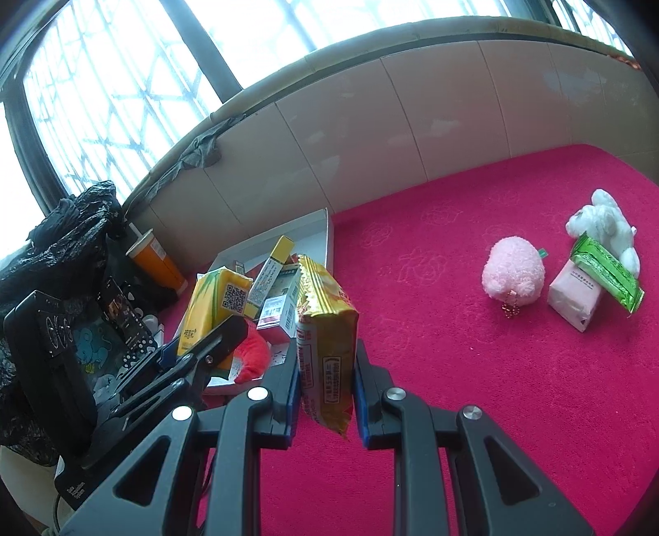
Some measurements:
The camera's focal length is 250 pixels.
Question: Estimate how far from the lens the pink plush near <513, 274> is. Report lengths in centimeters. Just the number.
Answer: 17.2

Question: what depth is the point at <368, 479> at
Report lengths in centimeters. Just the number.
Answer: 14.9

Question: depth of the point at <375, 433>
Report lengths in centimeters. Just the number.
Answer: 6.4

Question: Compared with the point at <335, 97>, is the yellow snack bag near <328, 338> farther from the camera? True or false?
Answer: False

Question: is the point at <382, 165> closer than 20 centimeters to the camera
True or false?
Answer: False

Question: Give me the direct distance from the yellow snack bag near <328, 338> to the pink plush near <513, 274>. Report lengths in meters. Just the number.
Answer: 0.183

